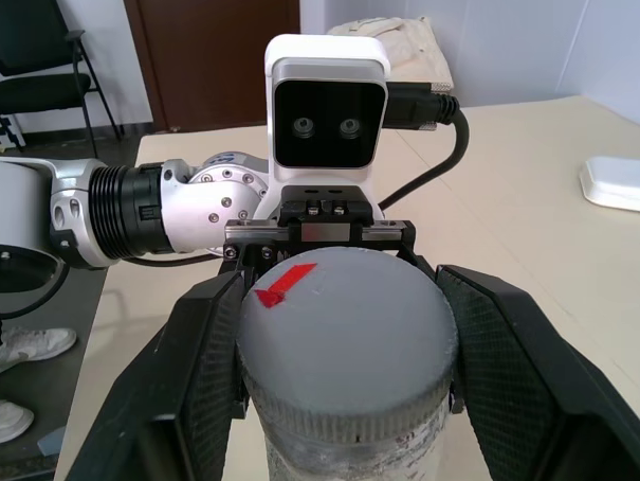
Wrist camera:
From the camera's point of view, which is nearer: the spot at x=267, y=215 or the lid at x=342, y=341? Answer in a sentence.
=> The lid at x=342, y=341 is closer.
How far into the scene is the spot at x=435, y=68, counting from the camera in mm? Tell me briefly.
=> 1095 mm, roughly.
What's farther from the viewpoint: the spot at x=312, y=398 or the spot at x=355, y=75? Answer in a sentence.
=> The more distant is the spot at x=355, y=75.
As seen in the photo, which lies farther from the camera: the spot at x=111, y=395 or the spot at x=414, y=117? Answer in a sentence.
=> It would be the spot at x=414, y=117.
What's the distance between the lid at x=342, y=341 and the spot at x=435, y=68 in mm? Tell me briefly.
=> approx 1153 mm
